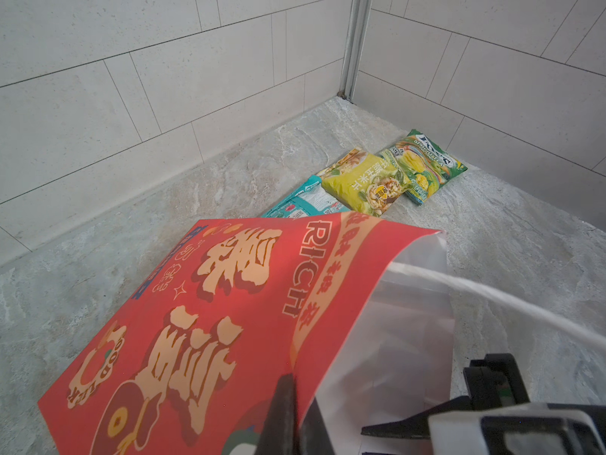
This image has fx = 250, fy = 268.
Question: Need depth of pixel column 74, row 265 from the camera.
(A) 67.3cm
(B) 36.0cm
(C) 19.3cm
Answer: (B)

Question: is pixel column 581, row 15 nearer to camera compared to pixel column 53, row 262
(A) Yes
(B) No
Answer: (B)

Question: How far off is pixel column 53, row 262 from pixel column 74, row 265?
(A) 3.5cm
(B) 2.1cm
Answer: (A)

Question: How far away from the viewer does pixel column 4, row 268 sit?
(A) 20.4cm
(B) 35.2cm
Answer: (B)

